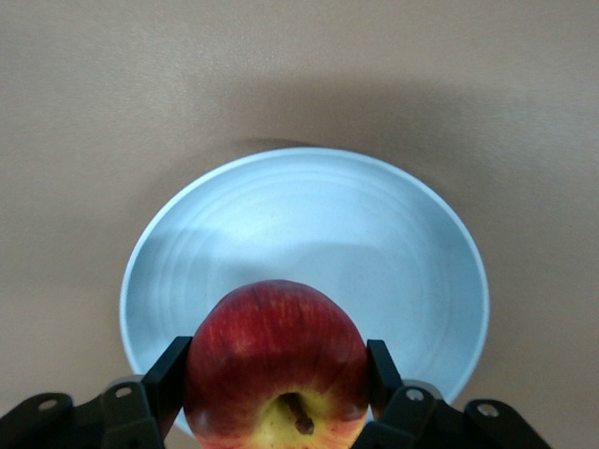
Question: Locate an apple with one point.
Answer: (277, 364)

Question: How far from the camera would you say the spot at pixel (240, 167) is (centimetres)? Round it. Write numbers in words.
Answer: eighteen centimetres

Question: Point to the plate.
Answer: (309, 234)

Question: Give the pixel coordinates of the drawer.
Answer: not in the image

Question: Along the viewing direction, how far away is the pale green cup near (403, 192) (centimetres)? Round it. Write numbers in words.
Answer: not in this picture

